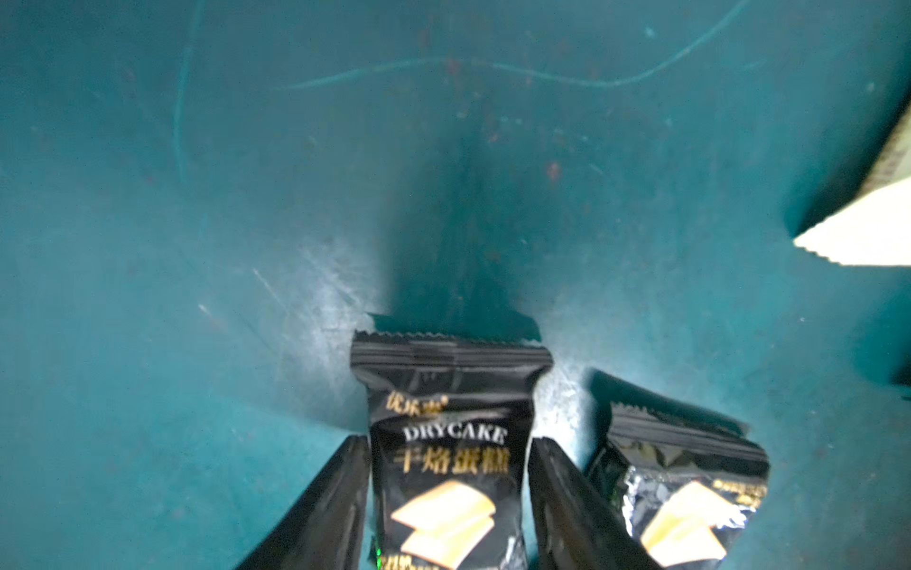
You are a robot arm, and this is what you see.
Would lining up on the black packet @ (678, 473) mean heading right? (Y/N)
Y
